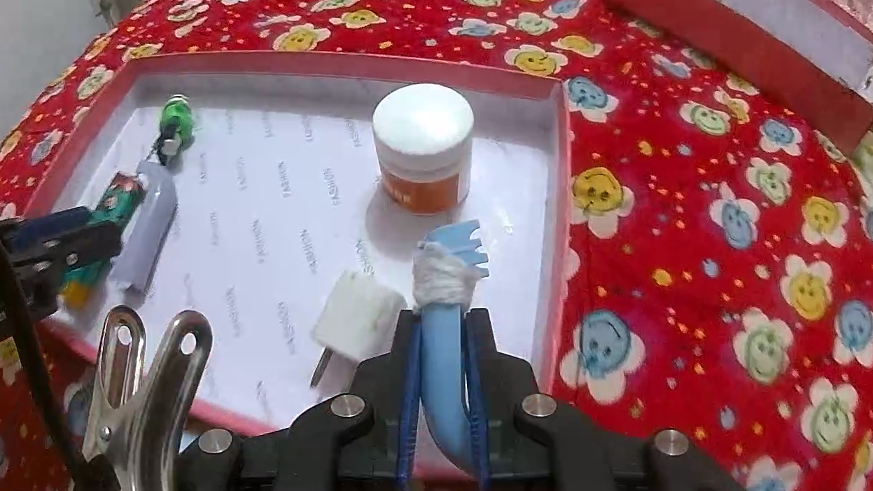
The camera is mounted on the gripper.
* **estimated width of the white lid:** 3.9 cm
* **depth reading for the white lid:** 16.7 cm
